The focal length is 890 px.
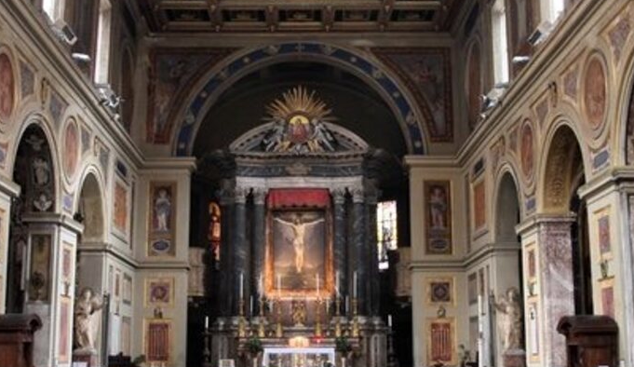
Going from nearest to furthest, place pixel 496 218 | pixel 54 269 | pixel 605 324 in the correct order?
1. pixel 605 324
2. pixel 54 269
3. pixel 496 218

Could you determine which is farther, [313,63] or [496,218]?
[313,63]

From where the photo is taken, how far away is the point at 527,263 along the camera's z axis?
17959 millimetres

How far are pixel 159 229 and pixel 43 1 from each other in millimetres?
9921

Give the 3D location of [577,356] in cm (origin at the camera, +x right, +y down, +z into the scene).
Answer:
(388, 257, 1332)

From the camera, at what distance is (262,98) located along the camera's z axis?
2990 cm

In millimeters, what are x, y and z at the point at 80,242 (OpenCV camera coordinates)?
(-5255, 1314, 19825)

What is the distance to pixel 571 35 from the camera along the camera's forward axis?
14.9 meters

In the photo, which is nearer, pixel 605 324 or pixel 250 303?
pixel 605 324

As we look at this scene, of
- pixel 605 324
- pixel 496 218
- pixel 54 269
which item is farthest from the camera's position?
pixel 496 218

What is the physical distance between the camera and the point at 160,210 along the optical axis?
24712 millimetres

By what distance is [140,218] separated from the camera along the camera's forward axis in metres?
24.4

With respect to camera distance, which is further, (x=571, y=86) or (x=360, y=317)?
(x=360, y=317)

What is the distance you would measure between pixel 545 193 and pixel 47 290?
9.28 meters

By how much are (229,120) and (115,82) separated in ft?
26.7

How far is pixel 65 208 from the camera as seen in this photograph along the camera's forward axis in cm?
1668

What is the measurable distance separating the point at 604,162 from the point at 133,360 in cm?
1291

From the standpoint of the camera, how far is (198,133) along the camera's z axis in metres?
29.3

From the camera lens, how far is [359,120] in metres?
30.1

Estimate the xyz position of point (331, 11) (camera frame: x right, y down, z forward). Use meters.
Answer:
(0.40, -4.68, 24.40)

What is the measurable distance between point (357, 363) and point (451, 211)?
5.13 meters

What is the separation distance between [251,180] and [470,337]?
27.2 ft

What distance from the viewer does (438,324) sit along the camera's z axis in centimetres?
2414
